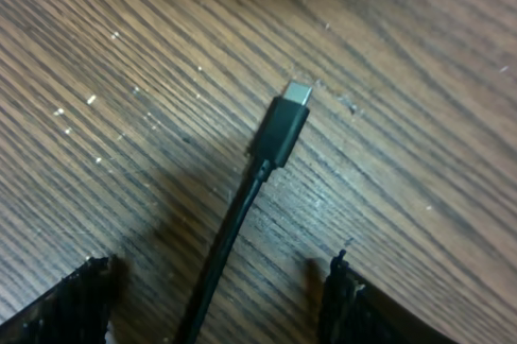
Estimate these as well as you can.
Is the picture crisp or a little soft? a little soft
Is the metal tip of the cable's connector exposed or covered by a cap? exposed
To get the tool pointing straight at the single charger at pixel <286, 123>, which way do I go and by how much? Right 1.9 cm and up 3.5 cm
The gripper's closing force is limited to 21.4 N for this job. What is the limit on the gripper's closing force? 21.4 N
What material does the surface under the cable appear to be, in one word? wood
How far must the end effector move forward until its tips are level with the single charger at pixel <286, 123>? 3.0 cm
